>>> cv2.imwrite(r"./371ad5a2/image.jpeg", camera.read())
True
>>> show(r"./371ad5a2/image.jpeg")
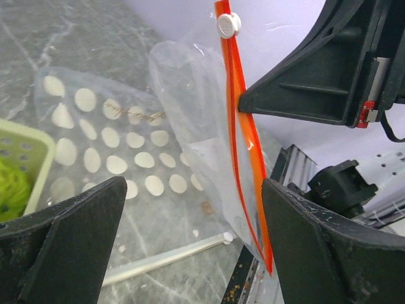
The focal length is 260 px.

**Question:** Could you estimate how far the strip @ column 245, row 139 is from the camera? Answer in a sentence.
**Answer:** Its depth is about 21.3 cm.

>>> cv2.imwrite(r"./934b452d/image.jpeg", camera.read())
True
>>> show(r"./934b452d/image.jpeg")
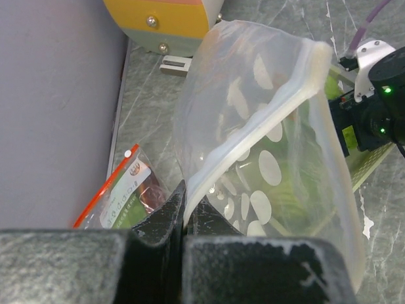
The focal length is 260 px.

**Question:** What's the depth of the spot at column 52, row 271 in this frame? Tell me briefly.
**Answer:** 3.0 cm or so.

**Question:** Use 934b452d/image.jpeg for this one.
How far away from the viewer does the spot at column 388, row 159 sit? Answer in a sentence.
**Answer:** The depth is 47.8 cm.

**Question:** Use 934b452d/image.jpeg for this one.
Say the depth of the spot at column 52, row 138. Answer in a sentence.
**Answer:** That's 45.0 cm.

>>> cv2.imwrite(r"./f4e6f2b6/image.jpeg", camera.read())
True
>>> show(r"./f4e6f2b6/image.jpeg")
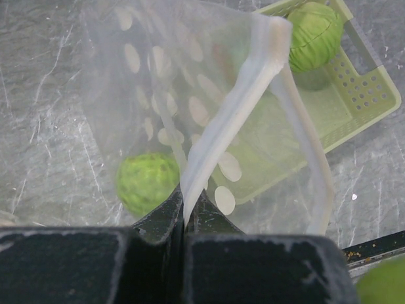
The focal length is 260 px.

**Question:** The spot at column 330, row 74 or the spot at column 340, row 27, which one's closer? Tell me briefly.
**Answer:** The spot at column 340, row 27, I think.

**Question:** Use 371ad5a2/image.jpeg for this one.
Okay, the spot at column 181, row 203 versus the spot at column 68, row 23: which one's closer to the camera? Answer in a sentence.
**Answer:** The nearer one is the spot at column 181, row 203.

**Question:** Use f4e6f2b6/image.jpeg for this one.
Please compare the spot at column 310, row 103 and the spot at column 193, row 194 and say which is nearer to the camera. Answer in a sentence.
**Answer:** The spot at column 193, row 194 is closest.

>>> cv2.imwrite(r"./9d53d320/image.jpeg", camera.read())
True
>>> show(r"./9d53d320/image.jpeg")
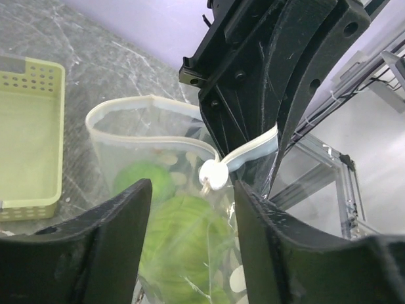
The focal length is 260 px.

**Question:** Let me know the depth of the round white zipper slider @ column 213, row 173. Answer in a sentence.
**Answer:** That's 13.3 cm.

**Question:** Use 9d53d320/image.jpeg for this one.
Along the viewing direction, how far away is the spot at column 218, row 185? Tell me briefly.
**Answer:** 13.2 cm.

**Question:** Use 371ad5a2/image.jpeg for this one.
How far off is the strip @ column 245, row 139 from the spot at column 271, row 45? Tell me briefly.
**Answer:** Straight line: 52.5 cm.

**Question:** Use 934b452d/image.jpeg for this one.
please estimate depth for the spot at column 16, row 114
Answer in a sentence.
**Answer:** The depth is 38.0 cm.

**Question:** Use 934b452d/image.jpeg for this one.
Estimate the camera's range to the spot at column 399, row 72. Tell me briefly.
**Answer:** 26.5 cm, roughly.

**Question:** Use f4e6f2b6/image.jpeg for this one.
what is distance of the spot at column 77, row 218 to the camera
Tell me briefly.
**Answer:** Around 34.2 cm.

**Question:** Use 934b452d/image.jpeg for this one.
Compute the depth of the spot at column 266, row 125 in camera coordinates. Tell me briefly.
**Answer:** 8.0 cm from the camera.

